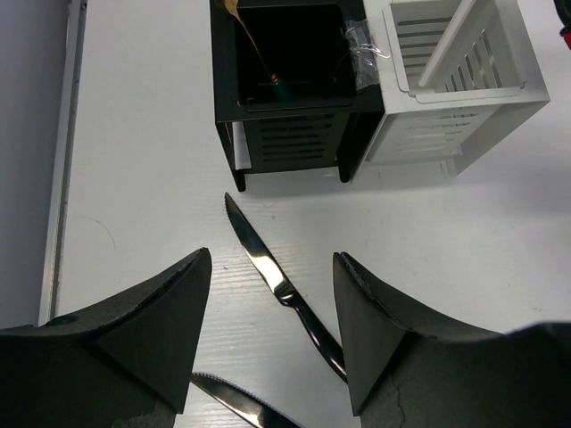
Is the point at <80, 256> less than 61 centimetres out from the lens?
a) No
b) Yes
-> b
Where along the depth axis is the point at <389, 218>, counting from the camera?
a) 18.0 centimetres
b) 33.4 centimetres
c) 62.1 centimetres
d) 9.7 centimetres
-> b
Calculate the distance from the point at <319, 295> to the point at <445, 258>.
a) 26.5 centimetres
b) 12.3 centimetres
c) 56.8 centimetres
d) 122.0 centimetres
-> b
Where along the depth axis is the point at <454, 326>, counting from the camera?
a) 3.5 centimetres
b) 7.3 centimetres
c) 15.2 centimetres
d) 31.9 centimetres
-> b
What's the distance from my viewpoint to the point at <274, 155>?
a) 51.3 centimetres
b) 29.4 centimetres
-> b
